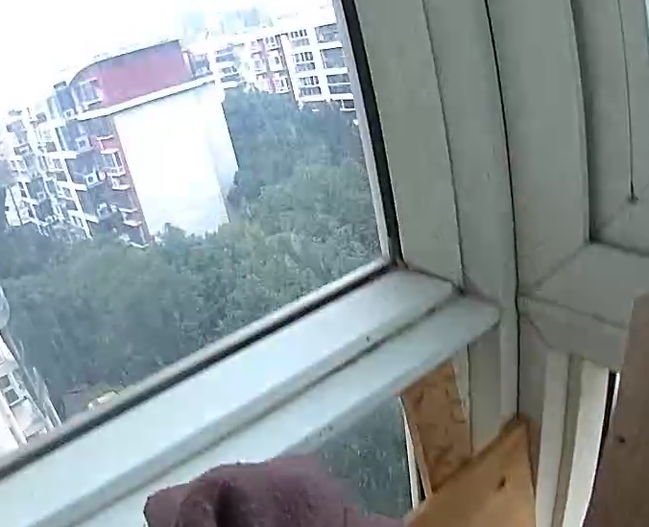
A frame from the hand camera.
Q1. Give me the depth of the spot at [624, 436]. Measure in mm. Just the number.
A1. 303

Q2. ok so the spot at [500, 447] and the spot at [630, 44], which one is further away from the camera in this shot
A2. spot at [500, 447]

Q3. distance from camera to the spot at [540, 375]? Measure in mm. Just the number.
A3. 385

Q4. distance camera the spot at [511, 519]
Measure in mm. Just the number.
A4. 414

